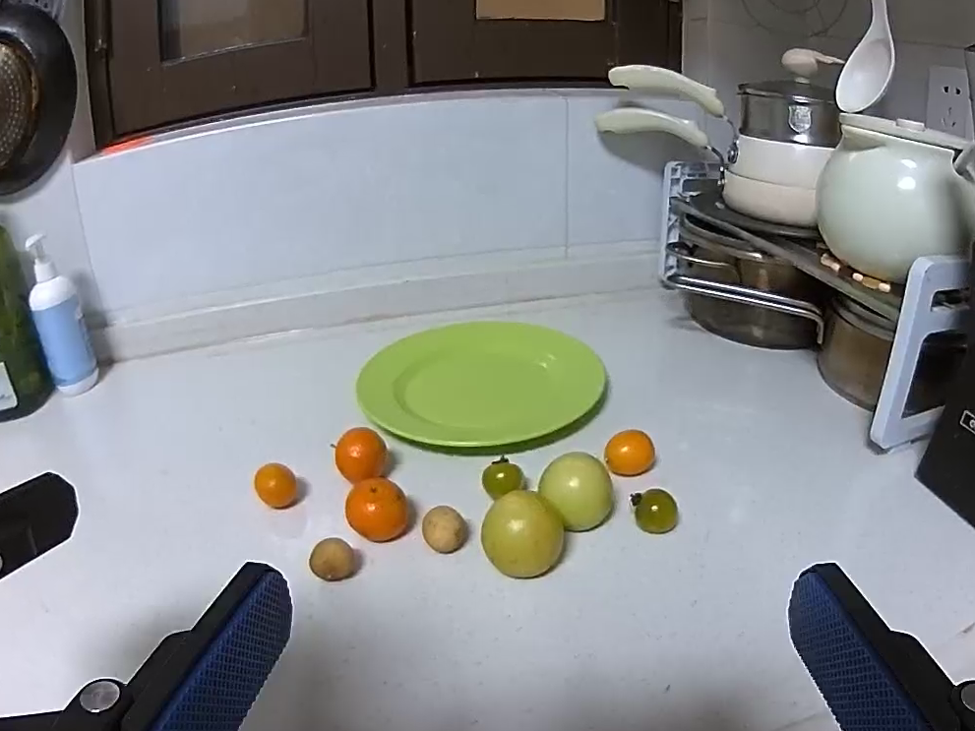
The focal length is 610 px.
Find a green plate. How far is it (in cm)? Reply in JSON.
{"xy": [469, 386], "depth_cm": 55.9}
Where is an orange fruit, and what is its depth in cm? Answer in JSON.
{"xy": [376, 506], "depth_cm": 37.1}
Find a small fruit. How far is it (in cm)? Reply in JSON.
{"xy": [442, 523], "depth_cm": 37.1}
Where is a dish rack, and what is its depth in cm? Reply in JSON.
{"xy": [934, 301], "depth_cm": 39.4}
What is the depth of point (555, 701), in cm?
28.0
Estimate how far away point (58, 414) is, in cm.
51.7
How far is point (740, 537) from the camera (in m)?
0.384
